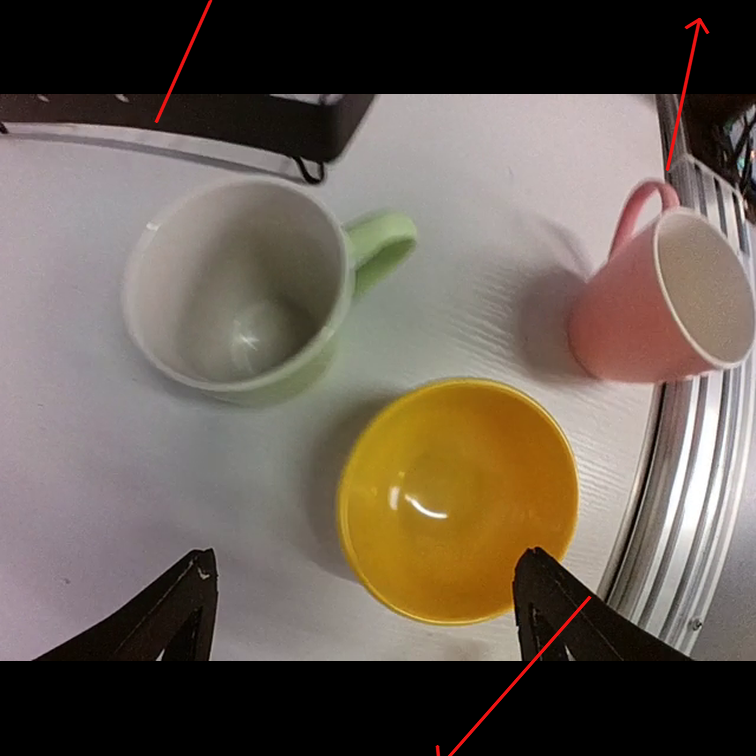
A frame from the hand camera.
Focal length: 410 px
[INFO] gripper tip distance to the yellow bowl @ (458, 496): 12.7 centimetres
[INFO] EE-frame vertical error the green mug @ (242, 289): 3.9 centimetres up
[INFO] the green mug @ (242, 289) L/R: left
